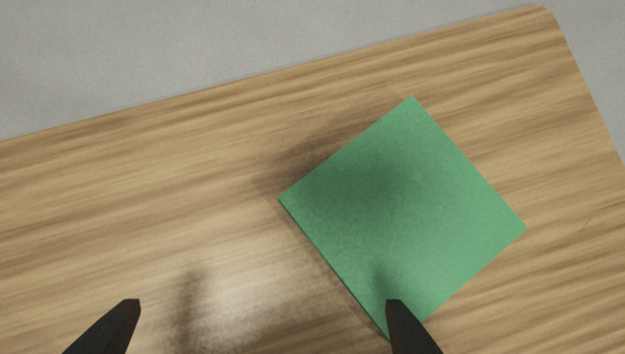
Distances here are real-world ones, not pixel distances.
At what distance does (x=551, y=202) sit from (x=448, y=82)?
0.067 meters

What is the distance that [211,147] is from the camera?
18.5 cm

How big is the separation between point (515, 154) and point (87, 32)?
0.629 ft

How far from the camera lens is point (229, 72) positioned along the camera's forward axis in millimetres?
194

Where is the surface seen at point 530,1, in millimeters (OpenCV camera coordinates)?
(102, -82, 211)

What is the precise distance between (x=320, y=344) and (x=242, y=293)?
0.035 m

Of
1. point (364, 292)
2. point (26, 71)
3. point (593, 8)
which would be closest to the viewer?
point (364, 292)

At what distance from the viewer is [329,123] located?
0.624 ft

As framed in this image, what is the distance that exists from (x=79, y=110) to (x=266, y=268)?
102mm

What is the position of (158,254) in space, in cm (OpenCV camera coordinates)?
(-6.0, 3.0, 17.4)

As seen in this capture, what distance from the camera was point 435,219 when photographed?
0.573 feet

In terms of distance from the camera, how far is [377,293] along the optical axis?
0.167m

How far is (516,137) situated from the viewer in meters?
0.193

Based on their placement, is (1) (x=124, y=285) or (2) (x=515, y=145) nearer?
(1) (x=124, y=285)

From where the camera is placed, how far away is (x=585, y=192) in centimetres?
19.0

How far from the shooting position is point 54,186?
178mm

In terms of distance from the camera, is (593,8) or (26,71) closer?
(26,71)
